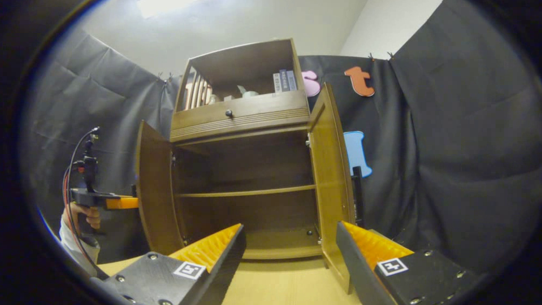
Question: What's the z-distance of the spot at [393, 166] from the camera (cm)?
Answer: 83.9

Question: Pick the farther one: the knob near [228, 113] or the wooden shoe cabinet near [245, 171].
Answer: wooden shoe cabinet

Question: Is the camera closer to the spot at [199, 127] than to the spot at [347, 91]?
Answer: Yes

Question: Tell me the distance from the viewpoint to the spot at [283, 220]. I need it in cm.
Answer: 87.4

